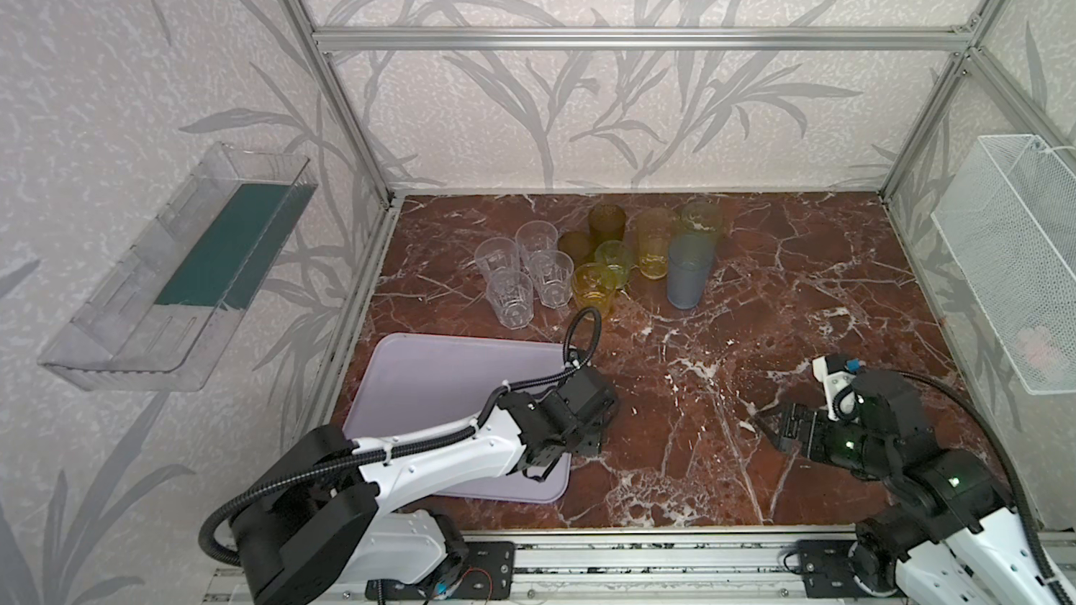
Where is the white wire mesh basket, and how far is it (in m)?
(1061, 317), 0.784 m
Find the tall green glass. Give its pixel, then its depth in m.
(704, 214), 1.226 m
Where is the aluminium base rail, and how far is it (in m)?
(555, 570), 0.762 m
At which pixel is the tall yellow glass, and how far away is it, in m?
(653, 238), 1.014 m
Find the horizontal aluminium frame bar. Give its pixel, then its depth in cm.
(332, 42), 96.2 cm
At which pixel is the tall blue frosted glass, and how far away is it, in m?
(689, 267), 1.000 m
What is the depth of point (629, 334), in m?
1.004
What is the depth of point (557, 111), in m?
1.121
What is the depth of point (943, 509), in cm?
52.8
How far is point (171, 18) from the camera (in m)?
0.688
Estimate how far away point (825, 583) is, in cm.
73.9
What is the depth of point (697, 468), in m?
0.848
